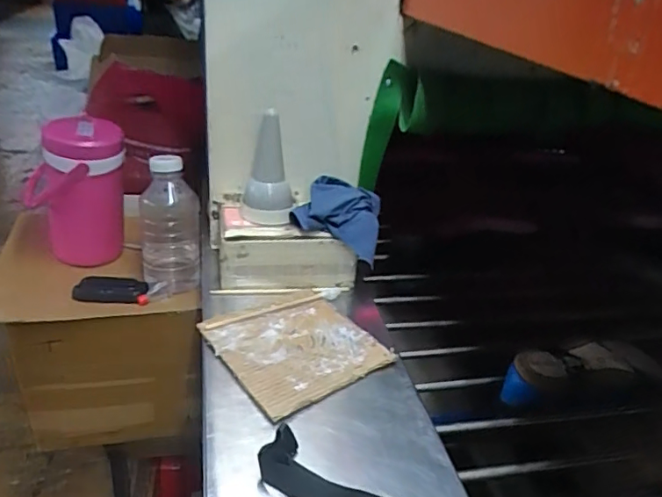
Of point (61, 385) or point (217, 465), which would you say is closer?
point (217, 465)

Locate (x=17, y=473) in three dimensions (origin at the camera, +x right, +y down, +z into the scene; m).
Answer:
(-0.791, 0.567, 1.316)

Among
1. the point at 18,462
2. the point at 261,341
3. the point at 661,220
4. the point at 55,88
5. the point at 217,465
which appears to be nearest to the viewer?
the point at 217,465

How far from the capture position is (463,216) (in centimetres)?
100.1

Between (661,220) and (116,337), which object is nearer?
(116,337)

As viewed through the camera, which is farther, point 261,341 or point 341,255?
point 341,255

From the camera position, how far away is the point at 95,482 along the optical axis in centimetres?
133.2

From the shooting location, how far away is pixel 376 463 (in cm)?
50.9

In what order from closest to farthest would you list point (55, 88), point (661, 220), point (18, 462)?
point (661, 220) → point (18, 462) → point (55, 88)

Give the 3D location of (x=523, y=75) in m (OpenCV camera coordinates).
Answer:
(0.283, -0.254, 0.769)

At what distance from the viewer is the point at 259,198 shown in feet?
2.520

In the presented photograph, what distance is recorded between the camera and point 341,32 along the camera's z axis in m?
0.709

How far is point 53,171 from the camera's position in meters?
0.838

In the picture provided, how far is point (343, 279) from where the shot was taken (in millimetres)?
757

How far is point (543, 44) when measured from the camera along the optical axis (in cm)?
84.6

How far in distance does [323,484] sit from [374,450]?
3.80 inches

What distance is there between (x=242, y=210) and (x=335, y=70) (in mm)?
301

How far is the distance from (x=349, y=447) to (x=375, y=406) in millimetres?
63

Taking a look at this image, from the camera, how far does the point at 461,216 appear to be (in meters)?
1.003

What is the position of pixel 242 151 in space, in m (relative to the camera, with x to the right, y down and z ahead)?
(-0.136, -0.150, 0.807)

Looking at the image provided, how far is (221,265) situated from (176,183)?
0.672ft

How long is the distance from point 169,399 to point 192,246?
0.899ft

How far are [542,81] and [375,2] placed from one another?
0.931ft
